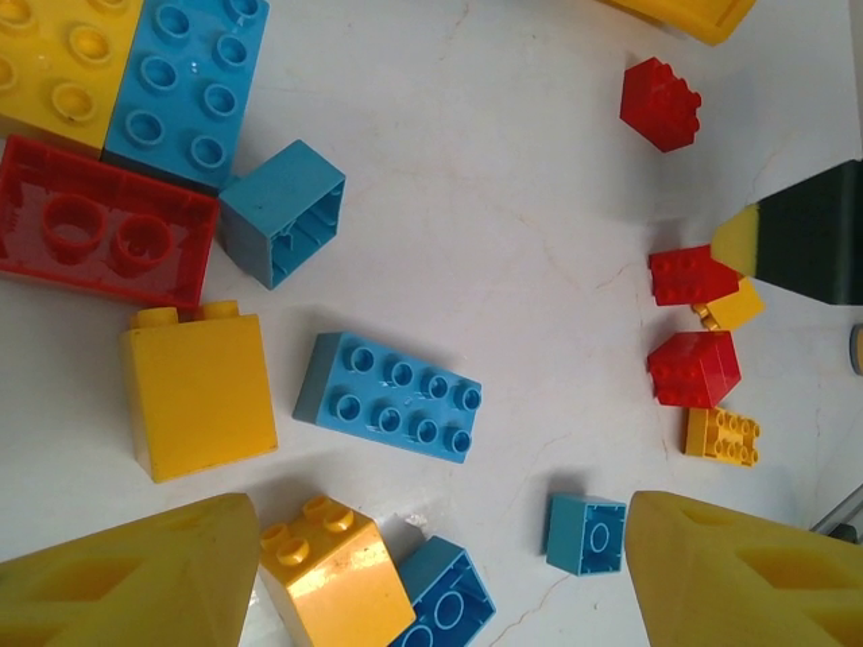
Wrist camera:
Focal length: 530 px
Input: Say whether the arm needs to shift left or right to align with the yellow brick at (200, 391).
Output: Left
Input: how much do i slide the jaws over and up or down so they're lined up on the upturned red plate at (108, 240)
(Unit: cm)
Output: Left by 8.6 centimetres and up by 3.2 centimetres
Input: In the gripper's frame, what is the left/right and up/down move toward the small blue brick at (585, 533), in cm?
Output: Right by 6.7 centimetres and down by 11.7 centimetres
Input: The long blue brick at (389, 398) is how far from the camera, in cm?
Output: 18.3 centimetres
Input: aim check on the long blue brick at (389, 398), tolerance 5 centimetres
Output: Yes
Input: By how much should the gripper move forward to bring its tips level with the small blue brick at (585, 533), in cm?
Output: 10.6 centimetres
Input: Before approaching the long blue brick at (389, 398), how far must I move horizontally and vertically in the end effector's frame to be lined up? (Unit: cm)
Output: Left by 1.7 centimetres and down by 3.1 centimetres
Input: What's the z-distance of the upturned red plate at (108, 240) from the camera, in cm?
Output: 13.7 centimetres
